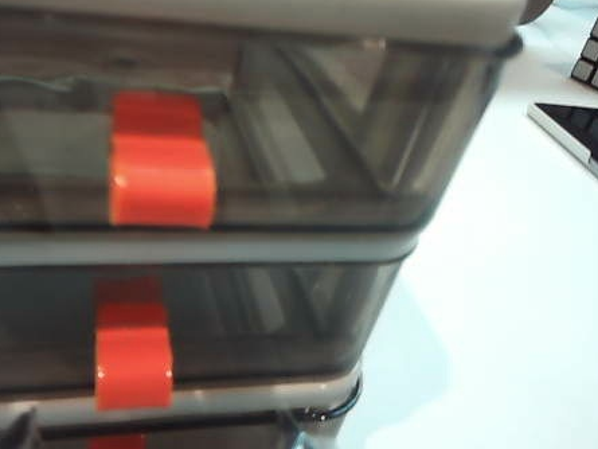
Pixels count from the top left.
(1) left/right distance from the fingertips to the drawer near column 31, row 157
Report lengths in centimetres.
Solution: 2.3 cm to the left
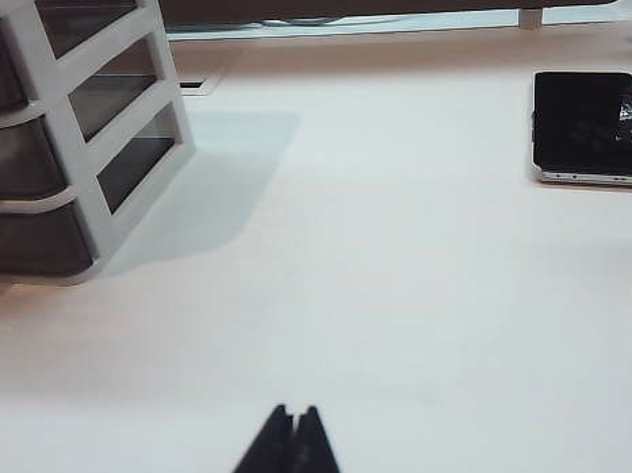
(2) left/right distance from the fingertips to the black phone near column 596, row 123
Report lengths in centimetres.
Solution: 17.1 cm to the right
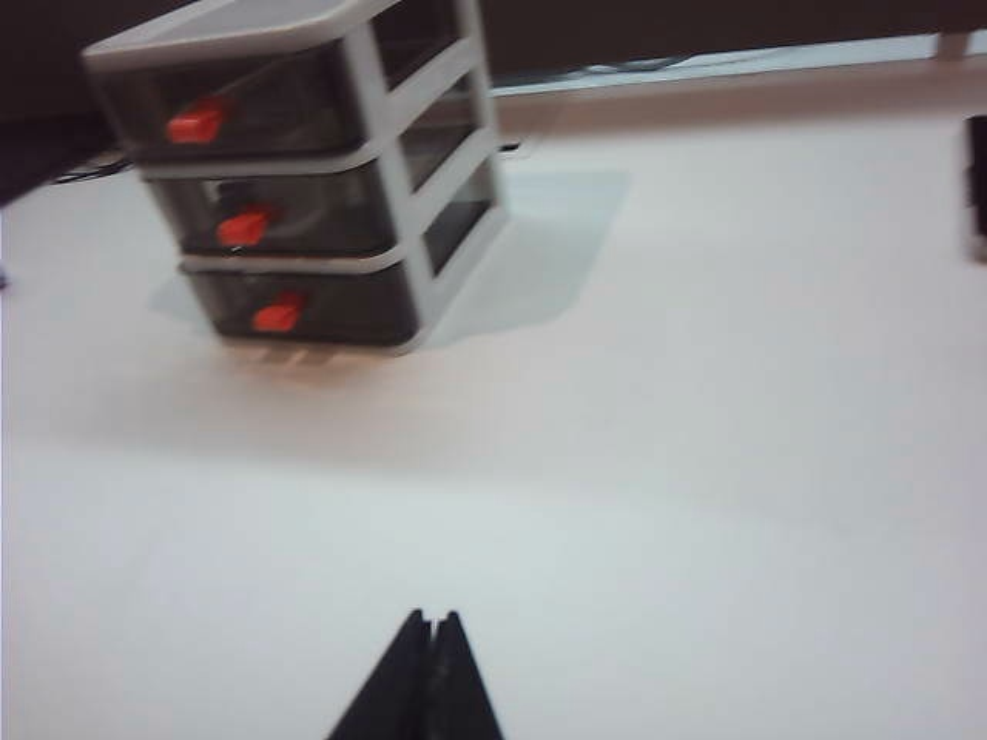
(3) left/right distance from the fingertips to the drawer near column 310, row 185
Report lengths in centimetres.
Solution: 8.0 cm to the left
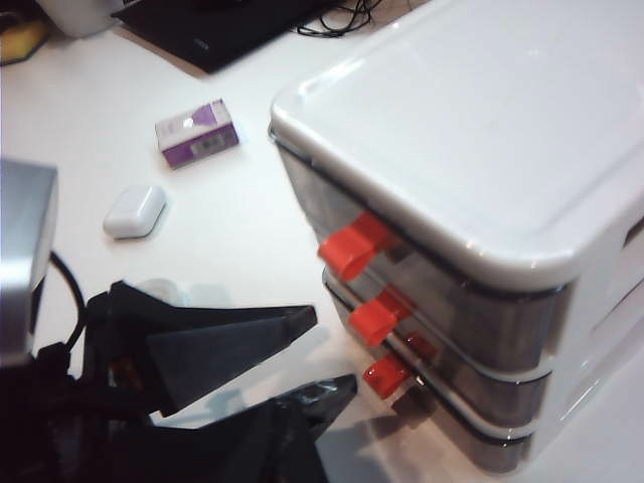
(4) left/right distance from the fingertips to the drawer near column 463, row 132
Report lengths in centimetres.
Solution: 5.1 cm to the right
